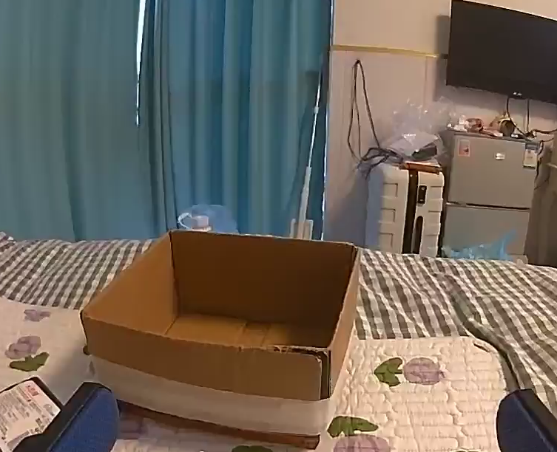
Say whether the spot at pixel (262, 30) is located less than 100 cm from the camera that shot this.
no

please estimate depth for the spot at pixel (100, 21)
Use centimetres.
171.7 cm

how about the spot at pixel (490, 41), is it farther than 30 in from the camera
yes

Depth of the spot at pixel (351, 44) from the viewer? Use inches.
82.1 in

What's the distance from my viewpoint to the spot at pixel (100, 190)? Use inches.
73.9 in

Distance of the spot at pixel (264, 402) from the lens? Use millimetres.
343 mm

